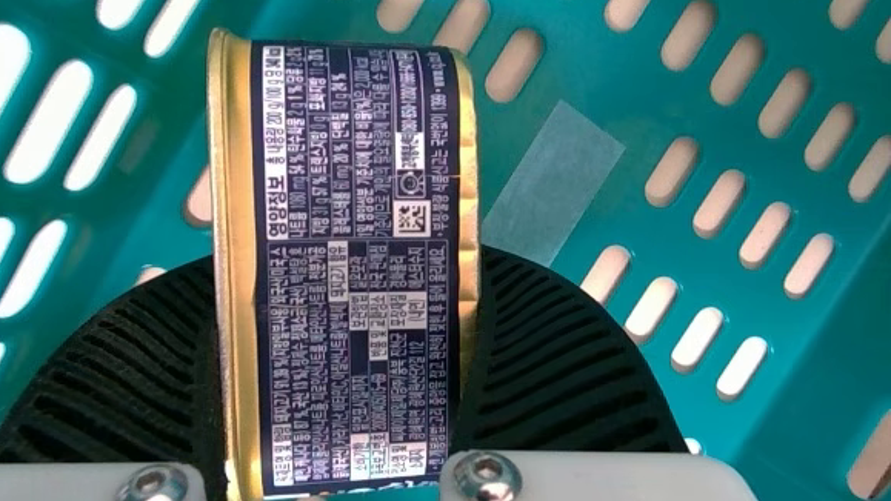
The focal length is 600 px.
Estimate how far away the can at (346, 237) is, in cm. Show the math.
Real size ≈ 8.0 cm
Edges: (339, 45), (356, 489)
Size in the image = √((356 − 339)² + (489 − 45)²) = 444 px
Depth = focal length × real size / size in the image = 600 × 8.0 / 444 = 10.8 cm
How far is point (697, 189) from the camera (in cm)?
18.0
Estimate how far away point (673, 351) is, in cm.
18.5
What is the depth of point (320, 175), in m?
0.105
